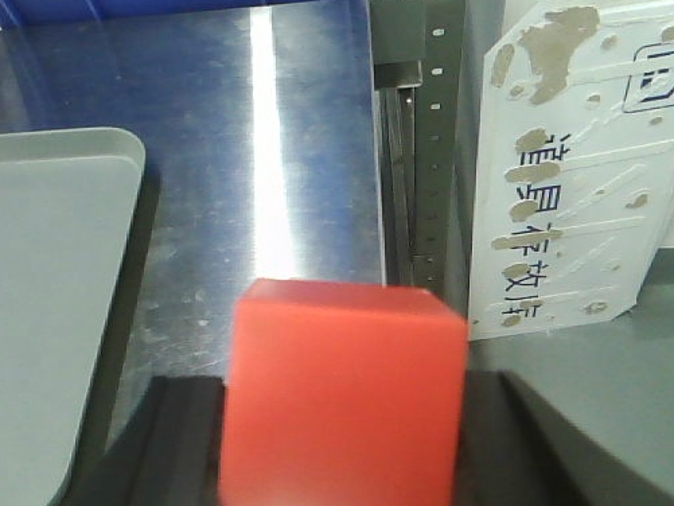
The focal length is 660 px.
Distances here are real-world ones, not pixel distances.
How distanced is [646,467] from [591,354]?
19.3 centimetres

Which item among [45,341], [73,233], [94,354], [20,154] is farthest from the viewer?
[20,154]

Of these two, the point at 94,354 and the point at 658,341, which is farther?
the point at 658,341

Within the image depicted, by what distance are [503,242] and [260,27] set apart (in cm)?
60.7

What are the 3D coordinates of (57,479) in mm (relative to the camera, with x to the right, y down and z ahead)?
(-119, 96, 289)

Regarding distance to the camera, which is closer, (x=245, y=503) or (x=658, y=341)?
(x=245, y=503)

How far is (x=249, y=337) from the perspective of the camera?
9.2 cm

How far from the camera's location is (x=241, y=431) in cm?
9.2

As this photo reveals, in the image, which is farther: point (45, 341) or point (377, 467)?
point (45, 341)

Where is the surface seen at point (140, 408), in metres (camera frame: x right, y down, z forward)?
(-0.029, 0.023, 0.100)

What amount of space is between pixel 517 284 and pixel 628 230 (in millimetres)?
180

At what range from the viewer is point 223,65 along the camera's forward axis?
0.46m

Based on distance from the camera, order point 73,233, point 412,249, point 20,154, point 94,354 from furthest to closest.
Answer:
point 412,249 → point 20,154 → point 73,233 → point 94,354

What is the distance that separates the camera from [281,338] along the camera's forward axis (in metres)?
0.09

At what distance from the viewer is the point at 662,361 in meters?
1.12

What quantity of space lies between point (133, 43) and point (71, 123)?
0.09m

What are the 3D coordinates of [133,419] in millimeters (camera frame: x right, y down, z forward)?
(-29, 24, 97)

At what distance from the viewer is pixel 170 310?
341mm

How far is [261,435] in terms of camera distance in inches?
3.62

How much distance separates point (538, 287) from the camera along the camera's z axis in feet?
3.53

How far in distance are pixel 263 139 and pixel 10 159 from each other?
154 millimetres

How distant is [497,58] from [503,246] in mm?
325

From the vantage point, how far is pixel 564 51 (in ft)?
2.49
